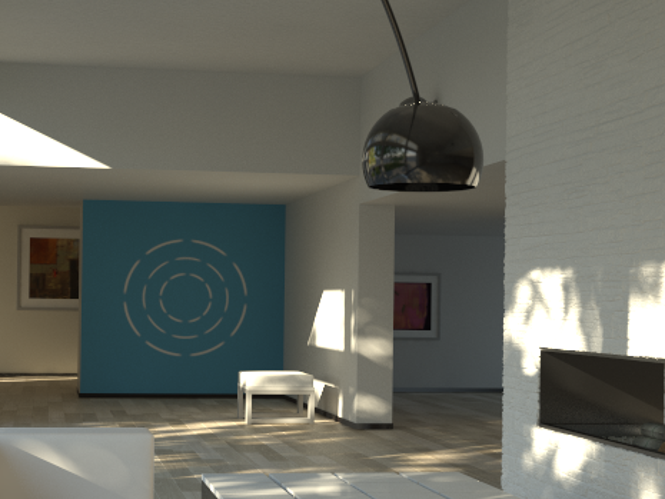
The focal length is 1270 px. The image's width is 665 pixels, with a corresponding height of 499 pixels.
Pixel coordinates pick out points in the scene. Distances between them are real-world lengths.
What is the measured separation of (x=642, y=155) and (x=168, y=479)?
363 cm

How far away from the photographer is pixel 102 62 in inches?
409

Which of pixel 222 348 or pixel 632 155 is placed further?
pixel 222 348

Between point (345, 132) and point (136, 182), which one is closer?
point (345, 132)

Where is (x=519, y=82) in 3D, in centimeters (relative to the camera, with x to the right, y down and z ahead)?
(100, -90, 695)

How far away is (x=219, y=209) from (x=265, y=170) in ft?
11.3

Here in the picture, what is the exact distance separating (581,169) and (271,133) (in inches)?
201

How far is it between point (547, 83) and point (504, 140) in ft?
3.49

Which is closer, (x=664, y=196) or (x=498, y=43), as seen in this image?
(x=664, y=196)

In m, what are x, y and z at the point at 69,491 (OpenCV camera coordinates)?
(-0.86, 0.79, 4.08)

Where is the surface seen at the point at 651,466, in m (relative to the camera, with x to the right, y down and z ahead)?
(1.32, 0.91, 5.36)

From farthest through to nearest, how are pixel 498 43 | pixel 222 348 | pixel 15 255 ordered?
pixel 15 255, pixel 222 348, pixel 498 43

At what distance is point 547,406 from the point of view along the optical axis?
21.6 ft

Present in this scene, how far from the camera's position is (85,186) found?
12.3 meters

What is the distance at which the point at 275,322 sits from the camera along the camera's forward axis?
14.3 meters

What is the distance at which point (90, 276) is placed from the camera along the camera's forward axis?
1388 cm

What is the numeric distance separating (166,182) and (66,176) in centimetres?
97

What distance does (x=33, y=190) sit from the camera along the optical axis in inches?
506

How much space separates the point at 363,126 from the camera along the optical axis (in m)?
10.9

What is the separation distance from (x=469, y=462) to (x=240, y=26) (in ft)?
11.4

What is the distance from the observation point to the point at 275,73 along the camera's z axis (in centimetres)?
1091

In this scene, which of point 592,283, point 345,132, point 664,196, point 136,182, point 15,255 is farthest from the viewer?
point 15,255

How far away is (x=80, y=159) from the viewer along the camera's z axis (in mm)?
10523
